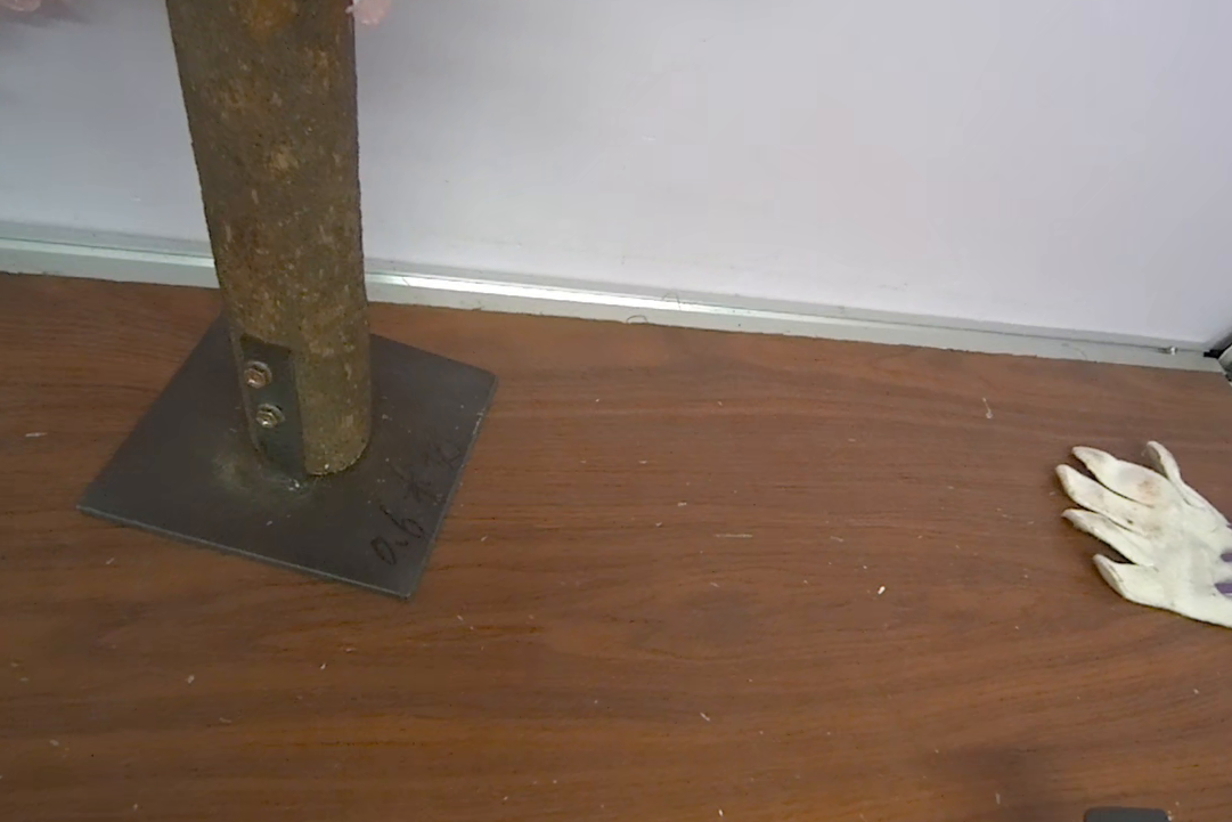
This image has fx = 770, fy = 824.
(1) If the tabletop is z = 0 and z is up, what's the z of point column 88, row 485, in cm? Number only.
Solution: 0
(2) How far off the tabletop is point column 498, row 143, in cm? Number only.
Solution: 8
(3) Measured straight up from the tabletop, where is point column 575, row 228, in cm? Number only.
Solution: 3
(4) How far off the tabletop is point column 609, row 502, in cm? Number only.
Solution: 0
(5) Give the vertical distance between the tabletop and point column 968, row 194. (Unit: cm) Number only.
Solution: 9
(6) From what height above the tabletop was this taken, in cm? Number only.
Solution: 33
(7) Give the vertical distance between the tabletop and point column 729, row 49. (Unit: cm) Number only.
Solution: 15
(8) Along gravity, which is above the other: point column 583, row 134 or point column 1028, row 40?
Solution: point column 1028, row 40
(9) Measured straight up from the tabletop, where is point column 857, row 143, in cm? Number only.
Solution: 11
